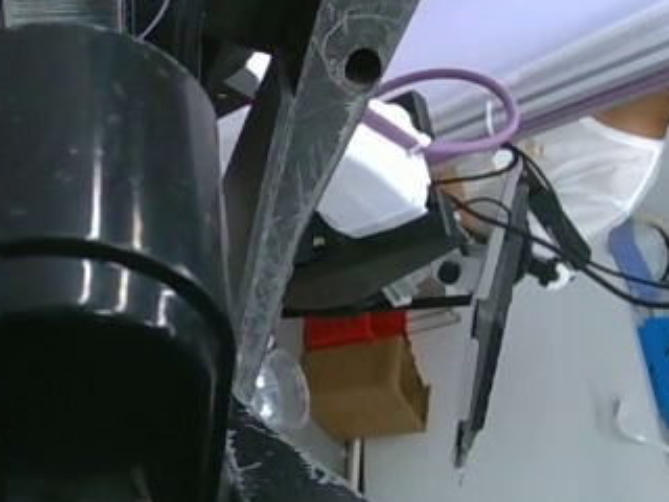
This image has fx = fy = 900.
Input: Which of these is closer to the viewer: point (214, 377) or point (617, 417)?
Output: point (214, 377)
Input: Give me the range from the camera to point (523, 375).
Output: about 3.042 metres
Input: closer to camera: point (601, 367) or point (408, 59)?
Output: point (408, 59)
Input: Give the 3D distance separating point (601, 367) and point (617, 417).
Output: about 0.181 metres
